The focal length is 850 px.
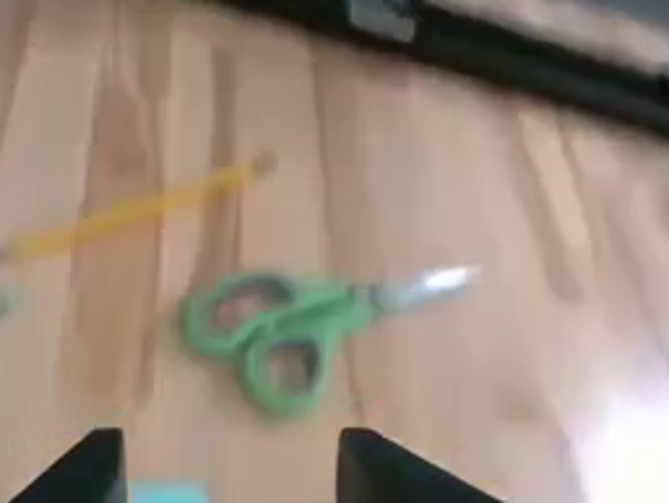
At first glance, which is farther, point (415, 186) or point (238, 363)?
point (415, 186)

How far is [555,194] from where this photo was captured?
0.61 meters

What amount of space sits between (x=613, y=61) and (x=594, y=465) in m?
0.41

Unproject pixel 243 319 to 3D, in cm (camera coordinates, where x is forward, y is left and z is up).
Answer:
(41.1, 4.5, -3.3)

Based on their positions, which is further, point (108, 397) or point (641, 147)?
point (641, 147)

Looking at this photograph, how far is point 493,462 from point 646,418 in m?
0.12

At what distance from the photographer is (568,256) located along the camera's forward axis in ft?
1.86

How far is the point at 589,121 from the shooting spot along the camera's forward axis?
2.314 ft

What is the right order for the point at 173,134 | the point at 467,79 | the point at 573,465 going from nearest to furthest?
1. the point at 573,465
2. the point at 173,134
3. the point at 467,79

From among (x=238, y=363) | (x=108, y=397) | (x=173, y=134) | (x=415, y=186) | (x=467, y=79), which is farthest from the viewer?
(x=467, y=79)

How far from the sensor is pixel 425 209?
53.6cm

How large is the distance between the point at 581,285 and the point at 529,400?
0.380ft

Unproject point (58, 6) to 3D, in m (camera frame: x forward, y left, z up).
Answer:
(0.516, 0.171, 0.152)

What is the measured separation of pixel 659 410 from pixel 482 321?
0.11 meters

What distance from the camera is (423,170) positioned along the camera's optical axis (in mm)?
563

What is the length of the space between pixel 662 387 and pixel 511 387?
10.9 centimetres

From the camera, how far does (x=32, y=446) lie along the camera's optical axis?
1.036 ft

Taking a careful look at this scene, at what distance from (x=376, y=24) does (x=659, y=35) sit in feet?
1.16

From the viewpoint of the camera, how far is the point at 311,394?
385 mm

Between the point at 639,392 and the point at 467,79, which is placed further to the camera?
the point at 467,79

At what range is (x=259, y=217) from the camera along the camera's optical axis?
0.47 metres

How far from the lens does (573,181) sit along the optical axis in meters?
0.63

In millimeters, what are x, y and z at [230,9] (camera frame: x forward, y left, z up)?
(596, 74, 166)
